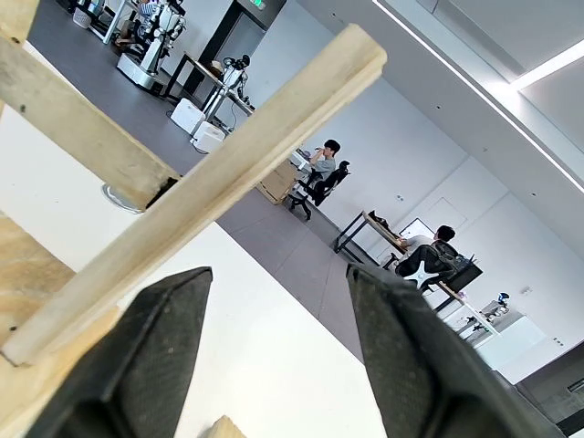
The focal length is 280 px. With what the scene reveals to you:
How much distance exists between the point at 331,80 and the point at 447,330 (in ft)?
0.286

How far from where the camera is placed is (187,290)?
0.080 m

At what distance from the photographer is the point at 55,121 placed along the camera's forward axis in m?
0.124

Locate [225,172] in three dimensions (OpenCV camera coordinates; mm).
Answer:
(-24, -26, 105)

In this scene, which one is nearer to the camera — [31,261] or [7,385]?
[7,385]

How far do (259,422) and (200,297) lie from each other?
0.198 meters

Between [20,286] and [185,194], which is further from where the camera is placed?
[20,286]

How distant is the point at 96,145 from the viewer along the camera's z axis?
0.404ft

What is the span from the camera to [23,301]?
156 millimetres

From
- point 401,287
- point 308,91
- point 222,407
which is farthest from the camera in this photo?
point 222,407

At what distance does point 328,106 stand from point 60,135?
12.0 centimetres

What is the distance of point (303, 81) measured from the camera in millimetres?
99

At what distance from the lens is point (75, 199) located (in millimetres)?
286

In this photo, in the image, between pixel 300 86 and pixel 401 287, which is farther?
pixel 300 86

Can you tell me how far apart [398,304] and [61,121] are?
15.6cm

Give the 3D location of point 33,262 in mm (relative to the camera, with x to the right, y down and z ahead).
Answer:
(-164, 13, 177)

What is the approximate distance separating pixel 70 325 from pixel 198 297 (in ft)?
0.260

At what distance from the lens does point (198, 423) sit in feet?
0.668

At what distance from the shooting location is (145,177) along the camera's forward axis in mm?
123

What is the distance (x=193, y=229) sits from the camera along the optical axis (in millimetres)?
111

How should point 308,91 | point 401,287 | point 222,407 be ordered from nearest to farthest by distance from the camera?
point 401,287
point 308,91
point 222,407

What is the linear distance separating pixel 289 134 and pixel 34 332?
144mm

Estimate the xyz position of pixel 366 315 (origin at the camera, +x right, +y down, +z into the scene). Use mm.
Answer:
(23, 22, 82)
